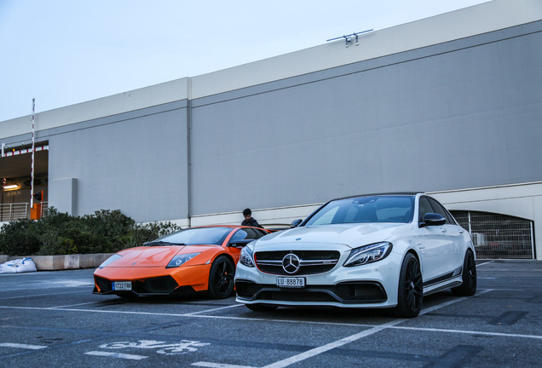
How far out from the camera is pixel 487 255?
18406 millimetres

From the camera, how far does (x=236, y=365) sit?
3.53 meters

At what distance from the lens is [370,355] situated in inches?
148

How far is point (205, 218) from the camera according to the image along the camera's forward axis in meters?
25.6

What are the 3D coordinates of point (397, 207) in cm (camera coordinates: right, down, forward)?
(158, 29, 652)

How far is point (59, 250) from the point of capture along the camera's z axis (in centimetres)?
1778

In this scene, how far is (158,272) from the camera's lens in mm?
7297

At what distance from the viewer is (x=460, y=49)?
19562 mm

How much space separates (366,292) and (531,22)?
55.5ft

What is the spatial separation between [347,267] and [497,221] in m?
15.1

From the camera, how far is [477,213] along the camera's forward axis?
18.8 meters

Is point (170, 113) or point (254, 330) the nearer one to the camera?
point (254, 330)

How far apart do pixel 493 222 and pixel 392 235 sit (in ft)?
47.8

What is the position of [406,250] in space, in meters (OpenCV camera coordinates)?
(1.40, 0.69, 5.42)

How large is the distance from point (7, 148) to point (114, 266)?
30824mm

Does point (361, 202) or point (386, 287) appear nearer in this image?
point (386, 287)

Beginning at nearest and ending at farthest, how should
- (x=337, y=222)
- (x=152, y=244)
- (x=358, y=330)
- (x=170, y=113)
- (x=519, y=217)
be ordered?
(x=358, y=330)
(x=337, y=222)
(x=152, y=244)
(x=519, y=217)
(x=170, y=113)

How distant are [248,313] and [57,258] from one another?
511 inches

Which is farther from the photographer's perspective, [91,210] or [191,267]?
[91,210]

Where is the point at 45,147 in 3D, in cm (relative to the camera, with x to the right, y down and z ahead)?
(-1417, -228, 3294)

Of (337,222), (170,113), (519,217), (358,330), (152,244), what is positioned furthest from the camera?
(170,113)

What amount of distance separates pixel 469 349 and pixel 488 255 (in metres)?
15.8

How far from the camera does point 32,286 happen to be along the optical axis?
36.5 ft
